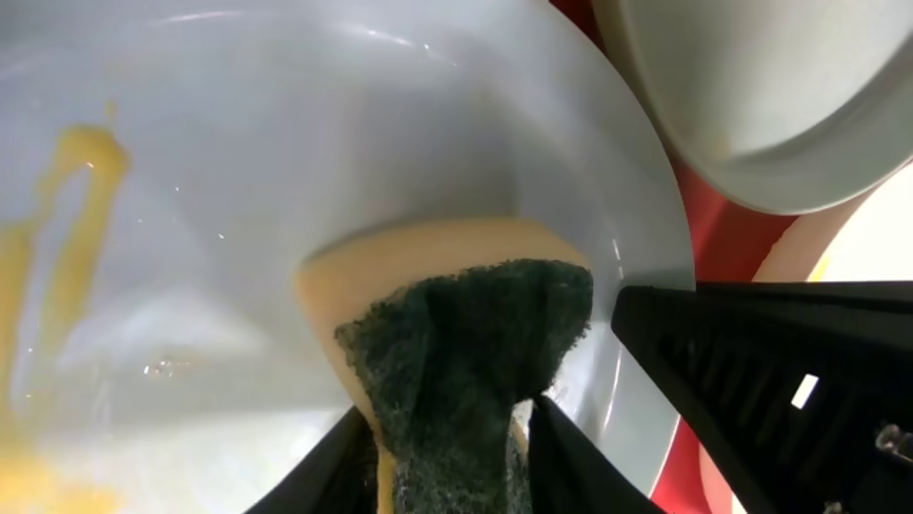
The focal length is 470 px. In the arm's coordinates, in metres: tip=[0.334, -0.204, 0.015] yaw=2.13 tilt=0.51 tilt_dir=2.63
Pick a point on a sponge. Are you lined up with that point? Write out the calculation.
Sponge: pixel (471, 334)
Going straight down, the gripper lands at: (454, 422)
Offset right in the picture ≈ -0.001 m
Offset up in the picture ≈ 0.023 m
Picture right, in the arm's axes = (cos(yaw), sin(yaw)) = (cos(2.13), sin(2.13)) = (-0.531, 0.848)
Picture up, in the arm's axes = (-sin(yaw), cos(yaw)) = (-0.848, -0.531)
Move = offset right × picture right + offset up × picture up = -0.001 × (-0.531, 0.848) + 0.023 × (-0.848, -0.531) = (-0.019, -0.013) m
New position = tip + move = (0.334, -0.204) + (-0.019, -0.013) = (0.315, -0.217) m
Distance to move = √((-0.019)² + (-0.013)²) = 0.023 m
Lined up (within 0.02 m)? 0.023 ≥ 0.02, so no
